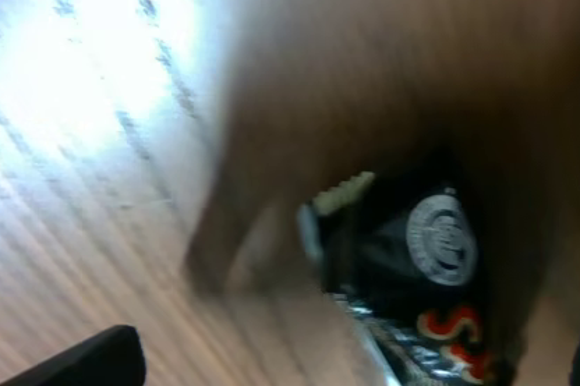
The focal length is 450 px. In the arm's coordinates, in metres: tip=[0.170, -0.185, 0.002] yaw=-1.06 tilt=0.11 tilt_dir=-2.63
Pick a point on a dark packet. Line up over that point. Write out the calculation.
Dark packet: at (423, 264)
Where the gripper would land: (348, 294)
Error right in the picture ≈ 0.012 m
Error up in the picture ≈ 0.030 m
Picture right, in the arm's axes = (cos(yaw), sin(yaw)) = (cos(-1.06), sin(-1.06)) = (0.489, -0.872)
Picture up, in the arm's axes = (-sin(yaw), cos(yaw)) = (0.872, 0.489)
Move = error right · picture right + error up · picture up = 0.012 · (0.489, -0.872) + 0.030 · (0.872, 0.489) = (0.032, 0.004) m
Goal = tip + move = (0.170, -0.185) + (0.032, 0.004) = (0.202, -0.181) m
Distance to move = √(0.032² + 0.004²) = 0.032 m
Lined up before the move (within 0.02 m)? 0.032 ≥ 0.02, so no
